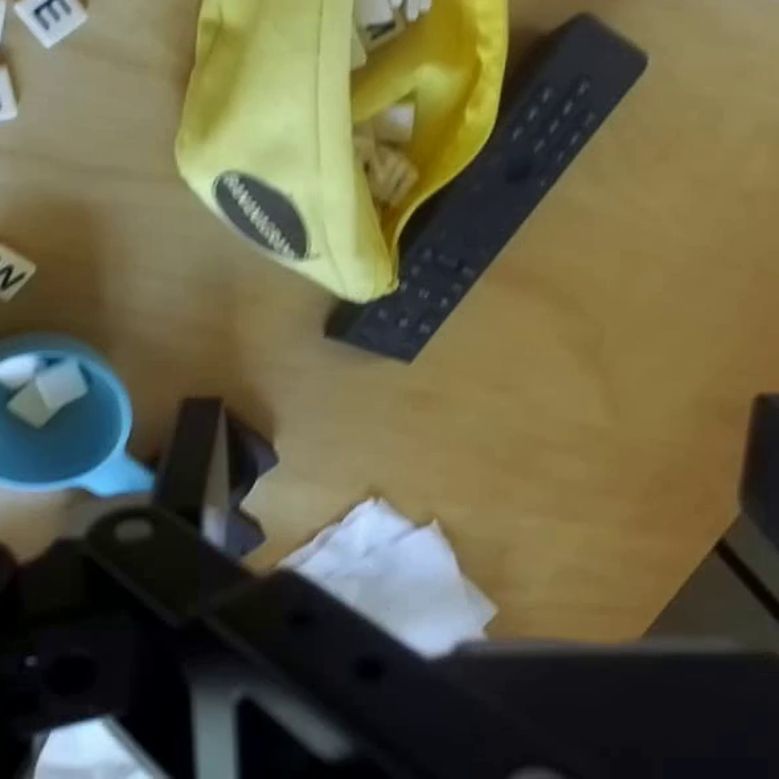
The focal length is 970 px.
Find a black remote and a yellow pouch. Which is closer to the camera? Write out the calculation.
Black remote: at (582, 69), depth ≈ 39.2 cm
Yellow pouch: at (277, 95), depth ≈ 33.4 cm
Comparison: 33.4 < 39.2
Closer to the camera: yellow pouch
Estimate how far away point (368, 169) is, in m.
0.395
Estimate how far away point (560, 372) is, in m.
0.524
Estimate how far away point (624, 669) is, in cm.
9.3
